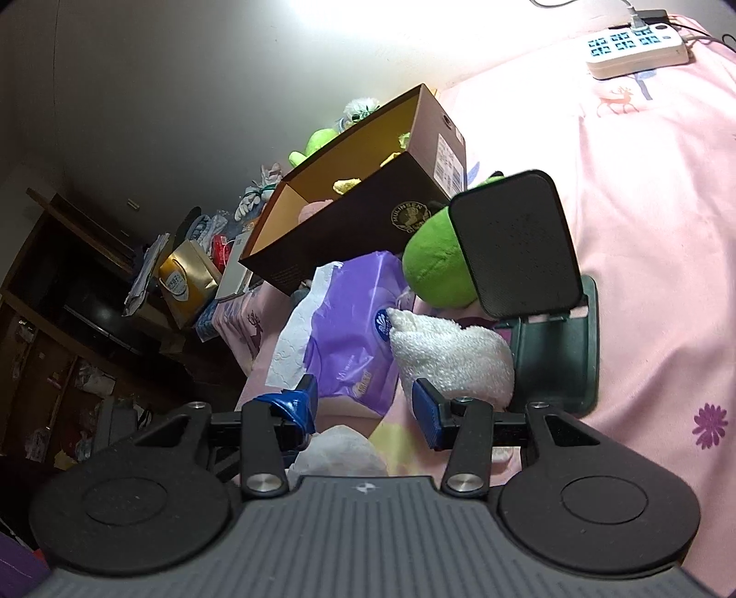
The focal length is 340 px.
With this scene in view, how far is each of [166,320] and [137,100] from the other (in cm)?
85.2

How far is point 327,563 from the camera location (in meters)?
0.038

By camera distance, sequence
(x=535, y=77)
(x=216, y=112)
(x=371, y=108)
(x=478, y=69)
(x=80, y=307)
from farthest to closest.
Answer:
1. (x=80, y=307)
2. (x=216, y=112)
3. (x=371, y=108)
4. (x=478, y=69)
5. (x=535, y=77)

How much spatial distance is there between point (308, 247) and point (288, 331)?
0.440ft

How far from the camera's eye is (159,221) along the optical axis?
1.606 m

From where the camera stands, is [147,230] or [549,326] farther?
[147,230]

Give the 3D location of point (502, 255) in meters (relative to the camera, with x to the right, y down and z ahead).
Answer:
(0.081, -0.026, 0.192)

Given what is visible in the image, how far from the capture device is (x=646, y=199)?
0.211 metres

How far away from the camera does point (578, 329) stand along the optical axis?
0.694 ft

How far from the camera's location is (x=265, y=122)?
0.854m

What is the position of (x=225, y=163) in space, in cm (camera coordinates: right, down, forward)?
(-49.1, -47.2, 106.2)

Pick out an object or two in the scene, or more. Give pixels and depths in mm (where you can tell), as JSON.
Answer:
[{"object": "white power strip", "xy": [635, 46]}, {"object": "towel", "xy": [456, 354], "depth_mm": 202}]

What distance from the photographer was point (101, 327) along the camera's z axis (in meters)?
2.904

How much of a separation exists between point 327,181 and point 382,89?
29.5 cm

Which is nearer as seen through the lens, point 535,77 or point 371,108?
point 535,77

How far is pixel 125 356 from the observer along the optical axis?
109.23 inches

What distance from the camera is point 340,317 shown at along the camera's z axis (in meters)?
0.311

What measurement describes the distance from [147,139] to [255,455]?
1.433 m
